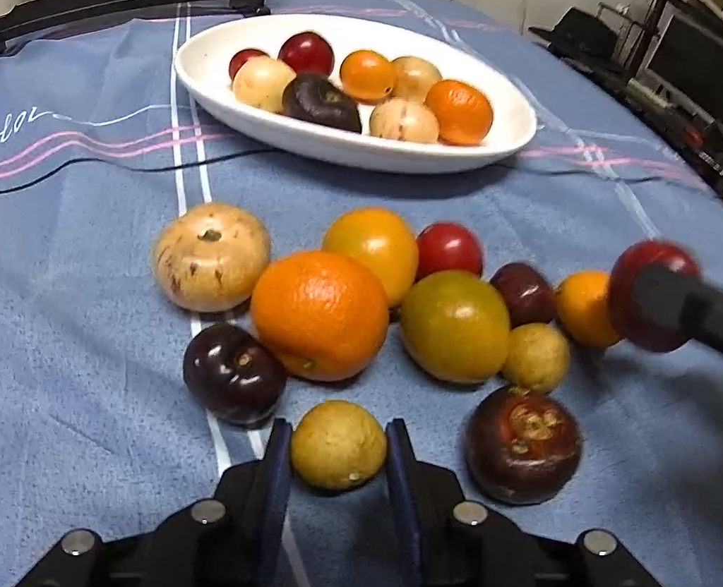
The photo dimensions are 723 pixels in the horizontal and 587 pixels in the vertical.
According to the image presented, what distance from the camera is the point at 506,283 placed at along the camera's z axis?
0.173 m

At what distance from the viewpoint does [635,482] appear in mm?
137

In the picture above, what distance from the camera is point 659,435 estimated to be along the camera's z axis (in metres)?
0.155

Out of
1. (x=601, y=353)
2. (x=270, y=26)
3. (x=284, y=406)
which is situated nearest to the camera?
(x=284, y=406)

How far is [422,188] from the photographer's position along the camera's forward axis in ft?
0.777

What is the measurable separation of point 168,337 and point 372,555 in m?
0.102

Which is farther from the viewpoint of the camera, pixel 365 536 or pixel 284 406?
pixel 284 406

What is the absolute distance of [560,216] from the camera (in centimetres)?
24.7

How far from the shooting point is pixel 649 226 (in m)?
0.274

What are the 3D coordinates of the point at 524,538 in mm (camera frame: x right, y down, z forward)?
(31, 45, 67)

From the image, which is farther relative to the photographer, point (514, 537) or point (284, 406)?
point (284, 406)

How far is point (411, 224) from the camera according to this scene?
0.216 meters

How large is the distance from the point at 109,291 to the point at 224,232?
5.5 cm

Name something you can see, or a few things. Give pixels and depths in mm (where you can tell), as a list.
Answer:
- small yellow fruit (337, 446): 108 mm
- white oval bowl (514, 144)
- tan fruit (210, 257): 141 mm

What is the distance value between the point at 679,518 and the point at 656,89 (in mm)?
1663

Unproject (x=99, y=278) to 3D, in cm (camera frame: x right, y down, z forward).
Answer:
(-10.8, -0.8, 15.6)

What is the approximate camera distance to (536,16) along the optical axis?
45.91 inches

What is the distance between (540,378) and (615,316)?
3.7 centimetres
